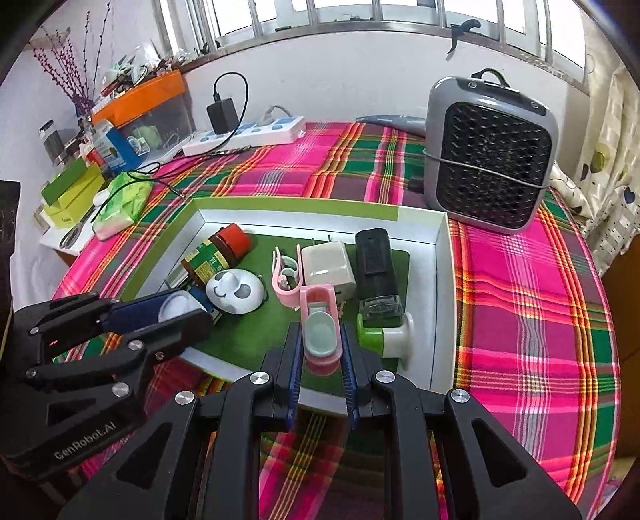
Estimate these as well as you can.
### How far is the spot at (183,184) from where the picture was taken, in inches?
13.3 in

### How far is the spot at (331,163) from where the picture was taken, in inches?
11.8 in

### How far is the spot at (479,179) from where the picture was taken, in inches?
6.2 in

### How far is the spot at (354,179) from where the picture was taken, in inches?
10.0 in

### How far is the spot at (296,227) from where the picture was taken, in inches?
8.6 in

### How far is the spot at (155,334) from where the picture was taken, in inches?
3.8 in

